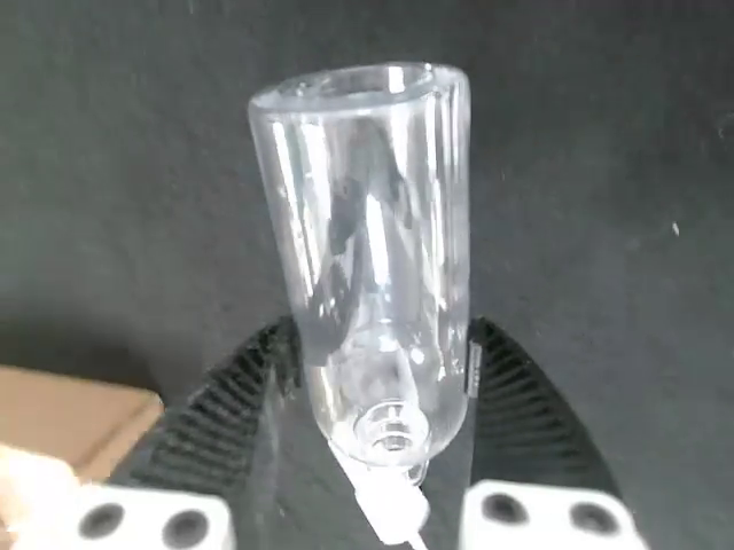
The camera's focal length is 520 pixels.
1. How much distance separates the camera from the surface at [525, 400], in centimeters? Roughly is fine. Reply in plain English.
The camera is separated from the surface at [525, 400] by 10 cm.
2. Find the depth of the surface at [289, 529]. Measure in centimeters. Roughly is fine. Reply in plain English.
The depth of the surface at [289, 529] is 25 cm.
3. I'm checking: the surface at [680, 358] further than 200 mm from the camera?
no
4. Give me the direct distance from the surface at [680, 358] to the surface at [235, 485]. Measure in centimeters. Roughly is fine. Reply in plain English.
In the real scene, the surface at [680, 358] and the surface at [235, 485] are separated by 14 cm, point to point.
